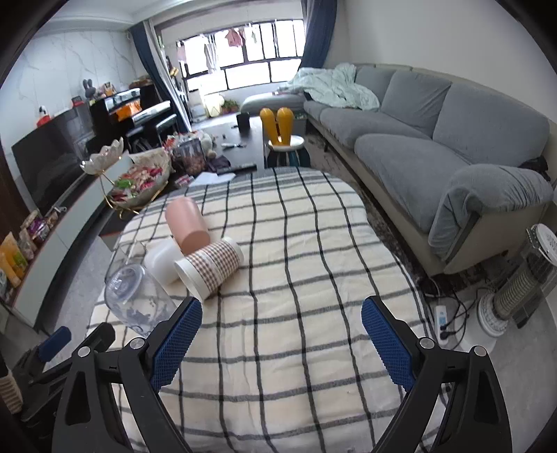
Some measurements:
<question>To put the pink cup at x=184, y=219 at the image centre by sliding the object itself, should it move left or right?</question>
<answer>Right</answer>
<question>If the image were cropped to keep only x < width / 2, would the white cup at x=161, y=257 be cut out?</question>
<answer>No</answer>
